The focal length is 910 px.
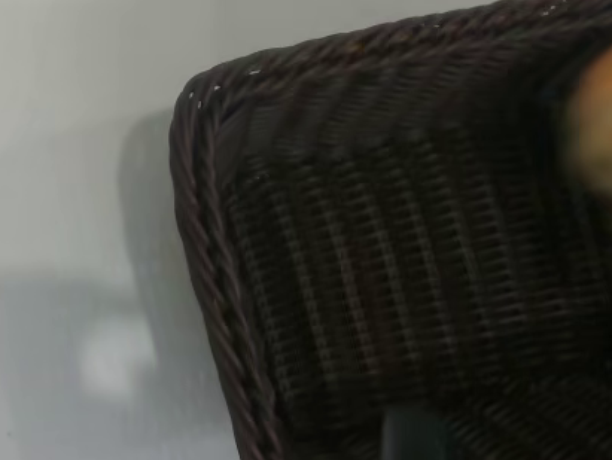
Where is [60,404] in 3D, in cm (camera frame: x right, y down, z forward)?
(-10.9, 7.8, 39.8)

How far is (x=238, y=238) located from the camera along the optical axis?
16.51 inches

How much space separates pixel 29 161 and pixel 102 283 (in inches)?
2.53

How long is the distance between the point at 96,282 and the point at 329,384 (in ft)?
0.385

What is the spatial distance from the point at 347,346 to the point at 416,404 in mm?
43

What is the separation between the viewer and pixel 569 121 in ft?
1.432

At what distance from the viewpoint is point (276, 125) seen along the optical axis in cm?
38.3

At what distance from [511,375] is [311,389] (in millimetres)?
101

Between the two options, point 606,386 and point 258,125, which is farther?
point 606,386

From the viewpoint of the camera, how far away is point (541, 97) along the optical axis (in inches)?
17.95

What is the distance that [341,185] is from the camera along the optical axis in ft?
1.437

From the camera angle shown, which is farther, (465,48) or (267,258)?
(267,258)

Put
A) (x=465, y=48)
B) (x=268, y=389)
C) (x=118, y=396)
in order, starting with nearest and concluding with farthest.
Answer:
(x=268, y=389)
(x=465, y=48)
(x=118, y=396)

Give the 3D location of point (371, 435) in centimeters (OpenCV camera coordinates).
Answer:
(3.0, 9.4, 41.7)

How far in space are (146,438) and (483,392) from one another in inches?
6.34

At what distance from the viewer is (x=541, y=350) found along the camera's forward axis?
0.455m

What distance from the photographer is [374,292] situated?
0.434 m

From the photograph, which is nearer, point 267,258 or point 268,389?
point 268,389

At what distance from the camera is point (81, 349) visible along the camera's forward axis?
40.5cm

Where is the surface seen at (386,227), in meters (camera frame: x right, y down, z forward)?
(0.039, -0.001, 0.441)

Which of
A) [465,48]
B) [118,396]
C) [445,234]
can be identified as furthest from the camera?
[445,234]

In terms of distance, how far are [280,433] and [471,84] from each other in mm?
179

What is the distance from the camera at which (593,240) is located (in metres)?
0.470
